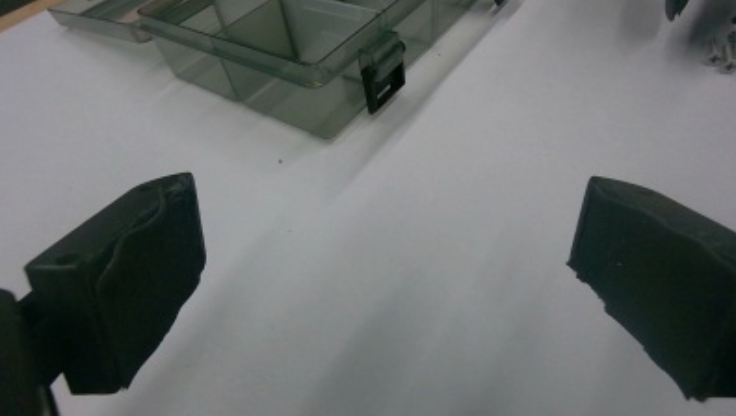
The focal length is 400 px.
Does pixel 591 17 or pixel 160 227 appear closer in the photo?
pixel 160 227

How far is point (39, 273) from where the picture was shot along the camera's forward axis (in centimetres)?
5.9

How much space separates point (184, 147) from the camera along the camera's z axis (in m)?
0.200

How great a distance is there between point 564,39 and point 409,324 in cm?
18.8

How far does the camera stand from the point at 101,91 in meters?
0.241

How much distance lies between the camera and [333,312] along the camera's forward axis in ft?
0.453

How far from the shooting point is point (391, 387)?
122 millimetres

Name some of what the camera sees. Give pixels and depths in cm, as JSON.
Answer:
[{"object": "black latch", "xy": [383, 71], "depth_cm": 18.2}, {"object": "screws", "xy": [722, 49], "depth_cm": 20.6}]

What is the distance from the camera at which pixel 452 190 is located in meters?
0.167

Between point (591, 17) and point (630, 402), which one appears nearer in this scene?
point (630, 402)

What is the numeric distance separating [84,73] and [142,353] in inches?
10.39

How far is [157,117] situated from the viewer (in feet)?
0.719

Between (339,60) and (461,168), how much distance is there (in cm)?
6.9

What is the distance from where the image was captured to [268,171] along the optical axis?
0.604ft

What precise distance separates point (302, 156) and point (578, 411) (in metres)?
0.142

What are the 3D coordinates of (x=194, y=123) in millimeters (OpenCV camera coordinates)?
(-93, -45, 213)

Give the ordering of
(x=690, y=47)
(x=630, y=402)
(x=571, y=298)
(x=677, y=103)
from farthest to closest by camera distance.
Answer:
(x=690, y=47) > (x=677, y=103) > (x=571, y=298) > (x=630, y=402)

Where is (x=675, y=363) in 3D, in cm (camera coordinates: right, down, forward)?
(5.1, 2.6, 6.8)
